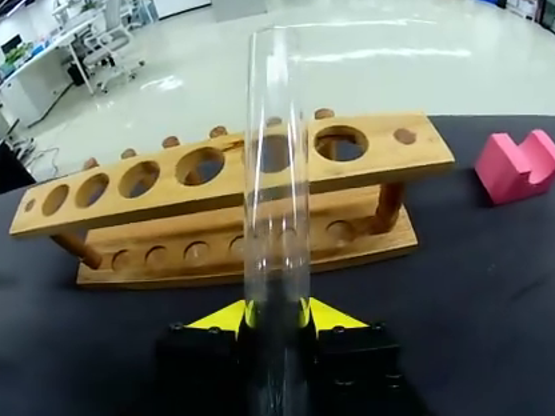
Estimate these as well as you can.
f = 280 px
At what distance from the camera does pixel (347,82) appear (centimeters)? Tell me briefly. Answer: The range from the camera to pixel (347,82) is 172.5 centimeters.
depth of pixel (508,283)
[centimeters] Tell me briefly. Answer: Pixel (508,283) sits 13.5 centimeters from the camera.
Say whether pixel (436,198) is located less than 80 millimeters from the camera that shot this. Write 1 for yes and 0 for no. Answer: 0
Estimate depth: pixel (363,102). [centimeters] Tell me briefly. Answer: Looking through the camera, pixel (363,102) is about 157.5 centimeters away.
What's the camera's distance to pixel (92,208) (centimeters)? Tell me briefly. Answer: The camera is separated from pixel (92,208) by 11.0 centimeters.
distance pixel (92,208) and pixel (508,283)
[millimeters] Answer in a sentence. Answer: Measured point to point, pixel (92,208) and pixel (508,283) are 245 millimeters apart.
